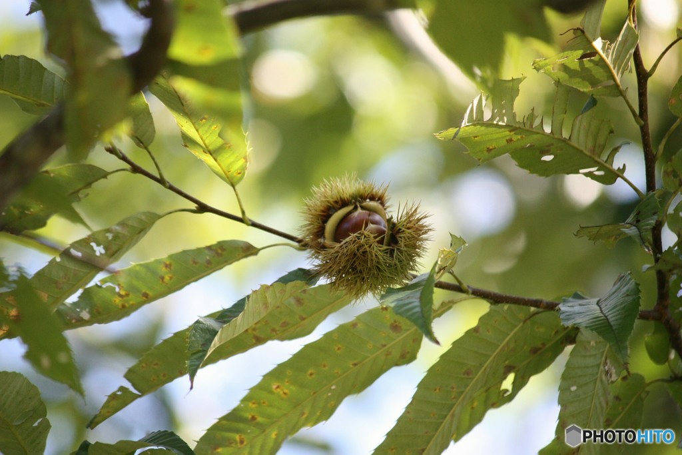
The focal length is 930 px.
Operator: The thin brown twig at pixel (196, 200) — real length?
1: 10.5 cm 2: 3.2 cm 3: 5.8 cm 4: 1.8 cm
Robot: 1
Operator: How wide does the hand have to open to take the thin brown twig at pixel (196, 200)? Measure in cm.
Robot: 0.3 cm.
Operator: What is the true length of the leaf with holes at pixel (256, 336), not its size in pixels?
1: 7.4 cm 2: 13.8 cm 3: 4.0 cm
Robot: 2
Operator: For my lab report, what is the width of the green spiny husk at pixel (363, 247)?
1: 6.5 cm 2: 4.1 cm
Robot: 1
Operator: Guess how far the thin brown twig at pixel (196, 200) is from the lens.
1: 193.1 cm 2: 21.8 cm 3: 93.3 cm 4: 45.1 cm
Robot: 4
